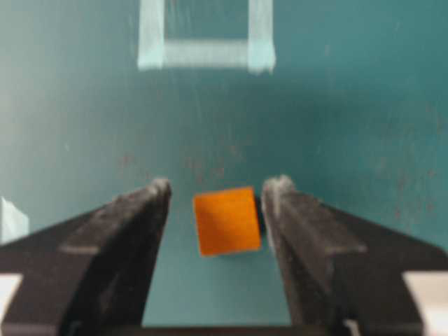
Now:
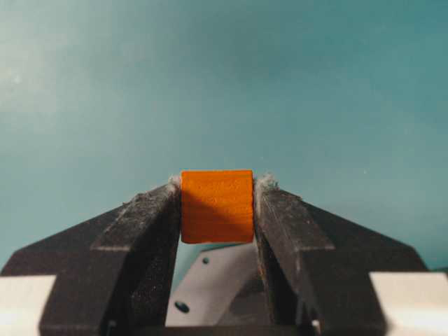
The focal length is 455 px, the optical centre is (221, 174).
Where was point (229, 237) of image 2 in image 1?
moved
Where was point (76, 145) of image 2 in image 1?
out of view
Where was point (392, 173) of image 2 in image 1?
out of view
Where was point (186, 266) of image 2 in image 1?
out of view
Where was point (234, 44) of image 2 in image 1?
out of view
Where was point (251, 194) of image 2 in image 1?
moved
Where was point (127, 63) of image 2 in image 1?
out of view
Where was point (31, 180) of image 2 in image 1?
out of view
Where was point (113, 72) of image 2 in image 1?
out of view
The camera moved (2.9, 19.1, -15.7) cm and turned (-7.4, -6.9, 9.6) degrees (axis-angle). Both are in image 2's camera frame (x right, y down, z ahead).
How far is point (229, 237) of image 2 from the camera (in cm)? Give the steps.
Same point in image 1: it moved, so can't triangulate
Depth ≈ 15.3 cm
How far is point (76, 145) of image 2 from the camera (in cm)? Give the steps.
Same point in image 1: out of view, so can't triangulate
Depth ≈ 36.3 cm
